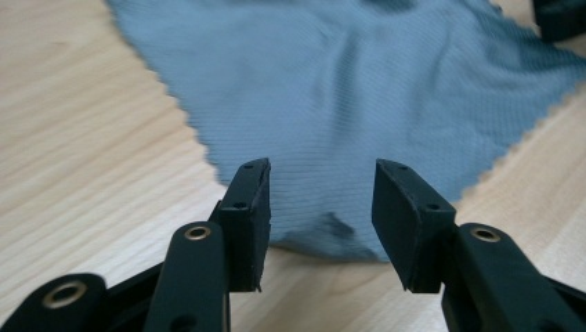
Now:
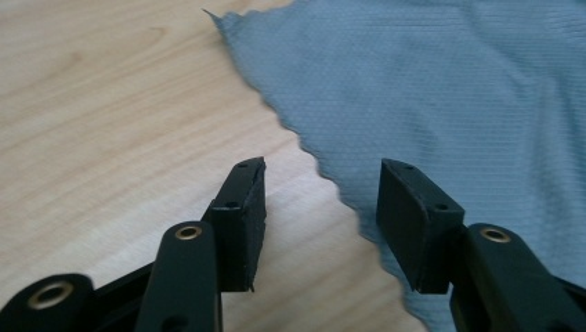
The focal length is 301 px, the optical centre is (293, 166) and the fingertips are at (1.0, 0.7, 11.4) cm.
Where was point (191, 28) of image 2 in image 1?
[88, 40]
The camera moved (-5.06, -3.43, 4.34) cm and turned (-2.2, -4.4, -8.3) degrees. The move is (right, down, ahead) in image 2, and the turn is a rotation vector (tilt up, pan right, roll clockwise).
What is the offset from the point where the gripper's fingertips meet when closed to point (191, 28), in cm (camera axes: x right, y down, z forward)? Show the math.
Same point in image 1: (88, 40)
Lens distortion: small
With the camera's turn undone = (88, 40) rotated by (2.2, 4.4, 8.3) degrees = (137, 6)
Parallax in x = 137 − 191 = -54 px
Pixels from centre = 137 − 293 = -156 px
Depth = (focal length × move right − pixels from centre × move ahead) ÷ parallax = (301 × (-5.06) − (-156) × 4.34) ÷ (-54) = (-1523.06 − (-677.04)) ÷ (-54) = -846.02 ÷ (-54) = 15.7 cm
Right of the camera = (x − centre x) × depth ÷ focal length = (191 − 293) × 15.7 ÷ 301 = -5.3 cm
Down from the camera = (y − centre y) × depth ÷ focal length = (28 − 166) × 15.7 ÷ 301 = -7.2 cm
From the fingertips = (right, down, depth) − fingertips = (-5.3, -7.2, 15.7) − (1.0, 0.7, 11.4) = (-6.3, -7.9, 4.3) cm
Is that point where the fingertips would close? no
